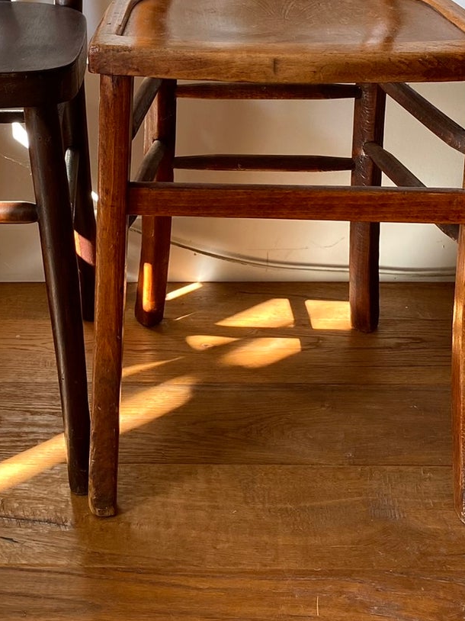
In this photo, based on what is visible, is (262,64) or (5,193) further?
(5,193)

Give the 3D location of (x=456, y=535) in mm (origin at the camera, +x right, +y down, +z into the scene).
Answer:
(223, 222, 1116)

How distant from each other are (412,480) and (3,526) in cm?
45

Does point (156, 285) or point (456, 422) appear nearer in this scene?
point (456, 422)

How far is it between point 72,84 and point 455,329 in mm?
463

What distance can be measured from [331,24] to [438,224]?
228 mm

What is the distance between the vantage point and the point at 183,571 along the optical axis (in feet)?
3.42

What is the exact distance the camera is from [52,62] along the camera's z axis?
0.94m

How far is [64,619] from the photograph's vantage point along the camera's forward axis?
38.3 inches

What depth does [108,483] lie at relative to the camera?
1.09 meters

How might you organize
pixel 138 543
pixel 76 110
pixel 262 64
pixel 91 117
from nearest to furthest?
pixel 262 64 → pixel 138 543 → pixel 76 110 → pixel 91 117

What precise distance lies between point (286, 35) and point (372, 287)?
1.84 feet

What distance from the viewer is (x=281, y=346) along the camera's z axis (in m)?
1.45

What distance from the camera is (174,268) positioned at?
63.9 inches

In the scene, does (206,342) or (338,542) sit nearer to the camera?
(338,542)

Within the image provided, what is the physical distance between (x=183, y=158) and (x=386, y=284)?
47 cm

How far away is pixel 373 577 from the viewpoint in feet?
3.45

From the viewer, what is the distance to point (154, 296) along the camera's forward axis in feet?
4.76

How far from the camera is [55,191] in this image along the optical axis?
3.27ft

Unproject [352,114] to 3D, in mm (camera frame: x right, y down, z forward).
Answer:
(181, -297, 1537)

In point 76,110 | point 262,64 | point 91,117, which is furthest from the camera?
point 91,117

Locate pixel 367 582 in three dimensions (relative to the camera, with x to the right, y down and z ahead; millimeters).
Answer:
(124, 254, 1045)

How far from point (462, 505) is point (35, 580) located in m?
0.44
